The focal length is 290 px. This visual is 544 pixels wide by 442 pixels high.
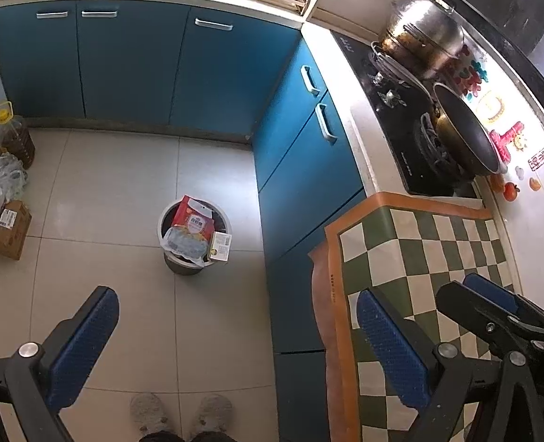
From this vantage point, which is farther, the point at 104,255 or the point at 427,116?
the point at 104,255

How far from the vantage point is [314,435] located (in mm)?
710

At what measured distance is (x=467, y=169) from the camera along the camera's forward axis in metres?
0.666

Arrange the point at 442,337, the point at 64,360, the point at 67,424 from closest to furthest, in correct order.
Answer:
the point at 64,360 < the point at 442,337 < the point at 67,424

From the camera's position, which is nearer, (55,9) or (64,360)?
(64,360)

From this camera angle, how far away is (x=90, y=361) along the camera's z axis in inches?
3.03

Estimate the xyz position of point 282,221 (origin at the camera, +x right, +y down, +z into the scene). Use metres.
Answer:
(0.039, 0.002, 1.044)

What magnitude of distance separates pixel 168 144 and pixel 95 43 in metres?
0.631

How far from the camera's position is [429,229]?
0.602 metres

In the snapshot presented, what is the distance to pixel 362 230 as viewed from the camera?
61.7cm

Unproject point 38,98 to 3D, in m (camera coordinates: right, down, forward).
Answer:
(-1.027, -0.546, 0.884)

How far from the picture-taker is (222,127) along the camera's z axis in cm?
133.3

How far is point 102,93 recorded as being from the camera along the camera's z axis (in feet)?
3.242

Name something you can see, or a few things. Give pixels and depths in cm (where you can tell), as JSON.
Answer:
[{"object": "small white carton", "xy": [220, 246], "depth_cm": 93.1}, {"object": "blue cabinets", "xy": [300, 165], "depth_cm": 93.6}, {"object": "clear wrapper", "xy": [185, 245]}, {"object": "red snack bag", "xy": [193, 219], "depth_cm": 94.1}]

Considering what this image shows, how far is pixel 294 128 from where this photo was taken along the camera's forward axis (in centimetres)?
98.0

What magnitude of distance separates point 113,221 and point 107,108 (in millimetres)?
518

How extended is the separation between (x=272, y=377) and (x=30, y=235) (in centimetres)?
114.8

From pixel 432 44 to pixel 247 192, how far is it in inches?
40.29
